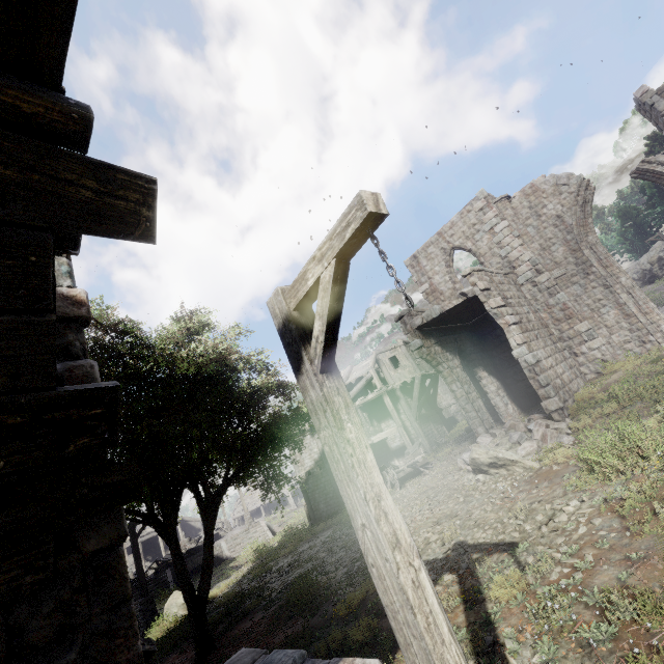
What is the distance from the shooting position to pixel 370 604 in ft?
23.3

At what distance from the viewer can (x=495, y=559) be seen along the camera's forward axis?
627 cm

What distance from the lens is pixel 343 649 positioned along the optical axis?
5.78 m

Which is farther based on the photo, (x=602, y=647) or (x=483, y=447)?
(x=483, y=447)

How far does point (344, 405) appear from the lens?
2.83 metres

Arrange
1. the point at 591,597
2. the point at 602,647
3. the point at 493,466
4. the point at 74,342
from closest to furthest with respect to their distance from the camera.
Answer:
the point at 74,342 < the point at 602,647 < the point at 591,597 < the point at 493,466

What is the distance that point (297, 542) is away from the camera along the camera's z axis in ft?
61.6

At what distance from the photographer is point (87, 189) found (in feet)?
6.86

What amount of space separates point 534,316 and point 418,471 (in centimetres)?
999

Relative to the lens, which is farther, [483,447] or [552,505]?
[483,447]

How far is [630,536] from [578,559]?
2.73 feet

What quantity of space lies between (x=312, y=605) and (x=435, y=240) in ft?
59.8

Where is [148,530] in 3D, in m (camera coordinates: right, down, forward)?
(-22.63, 24.55, 41.03)

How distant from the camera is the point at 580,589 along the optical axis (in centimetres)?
461

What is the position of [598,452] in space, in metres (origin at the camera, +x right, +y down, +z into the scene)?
(5.87, 2.67, 7.33)

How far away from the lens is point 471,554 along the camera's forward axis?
22.3 ft

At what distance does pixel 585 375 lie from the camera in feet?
49.6

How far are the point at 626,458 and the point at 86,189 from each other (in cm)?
952

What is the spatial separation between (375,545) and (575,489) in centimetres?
703

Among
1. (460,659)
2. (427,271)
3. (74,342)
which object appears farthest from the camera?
(427,271)

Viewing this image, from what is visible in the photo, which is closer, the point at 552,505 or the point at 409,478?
the point at 552,505

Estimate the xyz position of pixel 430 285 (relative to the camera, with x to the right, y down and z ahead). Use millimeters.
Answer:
(6026, -2838, 20406)

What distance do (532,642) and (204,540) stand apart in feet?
32.5
